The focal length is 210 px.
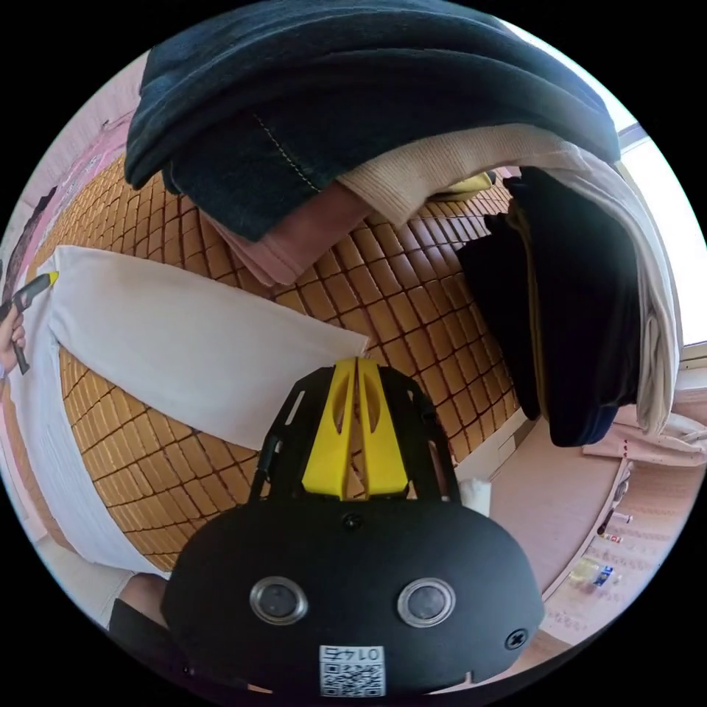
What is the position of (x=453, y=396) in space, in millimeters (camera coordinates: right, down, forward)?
(113, 42, 217)

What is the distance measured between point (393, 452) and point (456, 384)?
18.2 cm

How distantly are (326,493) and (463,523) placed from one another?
1.64 inches

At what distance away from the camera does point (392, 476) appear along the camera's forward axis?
60mm

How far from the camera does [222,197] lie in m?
0.071

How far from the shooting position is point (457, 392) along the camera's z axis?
218 millimetres

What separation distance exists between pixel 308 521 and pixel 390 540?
0.022 metres

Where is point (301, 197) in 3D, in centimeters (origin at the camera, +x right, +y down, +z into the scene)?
(-2.8, -8.5, 8.7)

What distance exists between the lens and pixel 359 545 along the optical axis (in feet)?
0.125

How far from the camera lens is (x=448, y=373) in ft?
0.700

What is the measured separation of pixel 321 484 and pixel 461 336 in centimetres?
21.2

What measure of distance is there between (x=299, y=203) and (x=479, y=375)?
0.243m

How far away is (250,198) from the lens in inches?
3.08

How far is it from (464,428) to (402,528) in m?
0.220

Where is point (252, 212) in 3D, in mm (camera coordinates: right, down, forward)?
(-55, -80, 87)

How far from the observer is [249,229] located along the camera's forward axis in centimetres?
9.7

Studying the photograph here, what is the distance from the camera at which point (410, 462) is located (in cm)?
6.4

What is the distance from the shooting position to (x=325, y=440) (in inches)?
2.83
